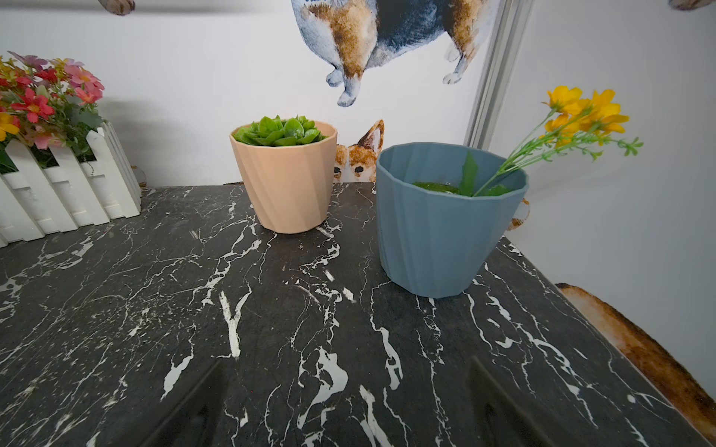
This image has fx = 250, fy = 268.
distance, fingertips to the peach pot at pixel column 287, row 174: 10 in
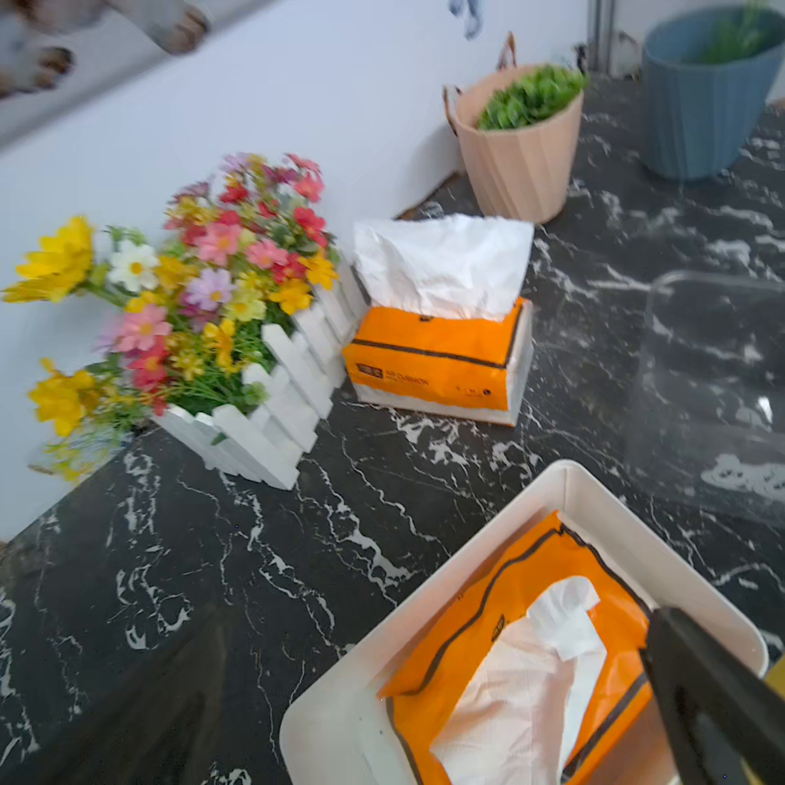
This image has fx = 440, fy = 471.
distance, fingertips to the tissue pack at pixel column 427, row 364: 11 in
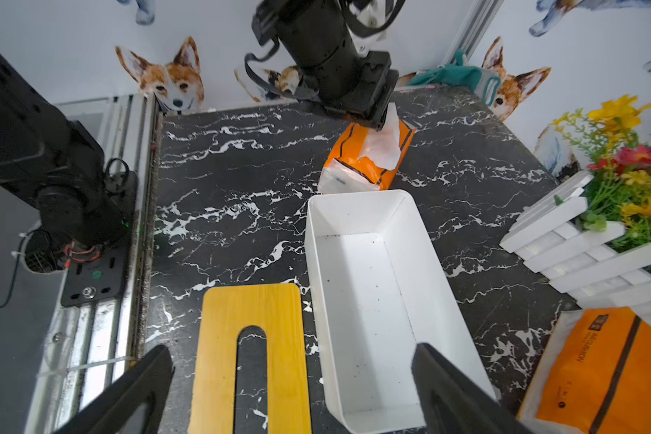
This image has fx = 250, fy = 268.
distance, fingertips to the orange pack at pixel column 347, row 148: 13 in
